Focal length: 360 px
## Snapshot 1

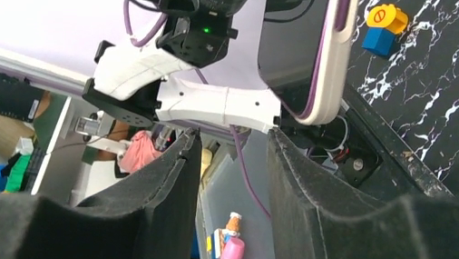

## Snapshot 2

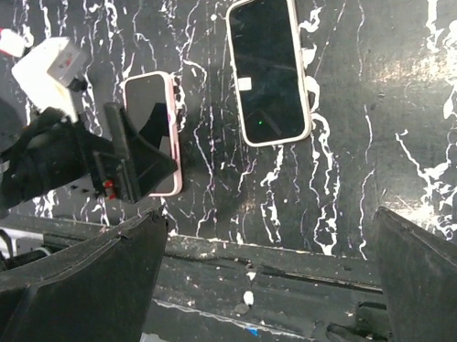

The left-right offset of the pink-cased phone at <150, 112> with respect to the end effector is 0.152 m left.
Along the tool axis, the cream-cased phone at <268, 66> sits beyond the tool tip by 0.231 m.
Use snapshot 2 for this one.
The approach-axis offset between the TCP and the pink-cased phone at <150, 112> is 0.264 m.
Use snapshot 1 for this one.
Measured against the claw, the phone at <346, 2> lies right.
